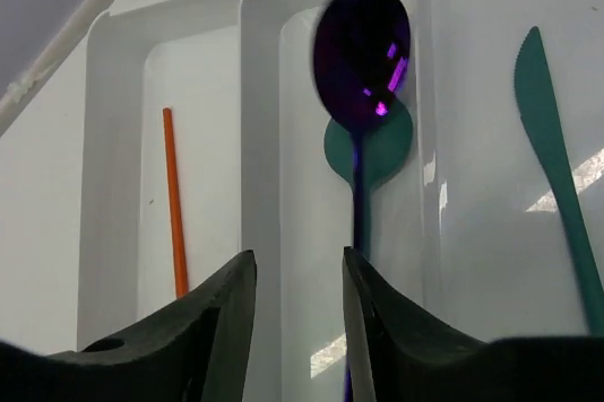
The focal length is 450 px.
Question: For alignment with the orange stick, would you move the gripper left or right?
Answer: left

